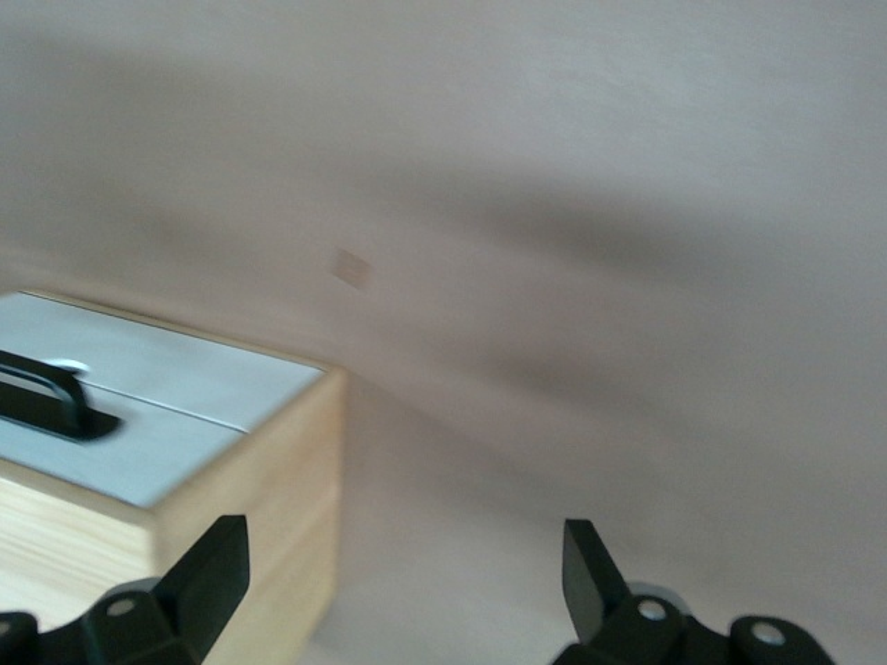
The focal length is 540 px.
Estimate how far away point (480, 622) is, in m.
0.490
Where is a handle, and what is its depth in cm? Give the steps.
Pixel: (78, 421)
Endpoints: (46, 430), (64, 370)
Span in pixels = √((64 - 46)² + (430 - 370)²) = 63 px
True span ≈ 3.6 cm
Depth = focal length · true span / span in pixels = 540 · 3.6 / 63 = 30.9 cm
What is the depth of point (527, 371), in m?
0.393
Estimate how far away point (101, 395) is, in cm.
35.9
